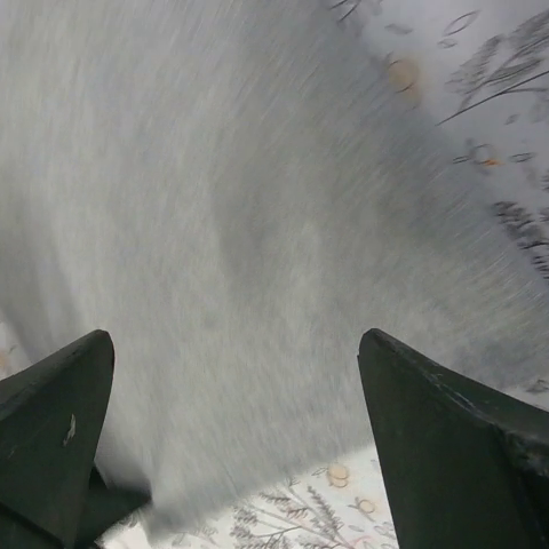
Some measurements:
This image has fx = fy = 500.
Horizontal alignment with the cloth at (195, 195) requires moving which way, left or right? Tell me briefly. The cloth at (195, 195) is positioned to the gripper's left.
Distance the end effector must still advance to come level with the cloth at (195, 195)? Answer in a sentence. Only counting the approach direction, the cloth at (195, 195) is forward of the fingertip plane by 81mm.
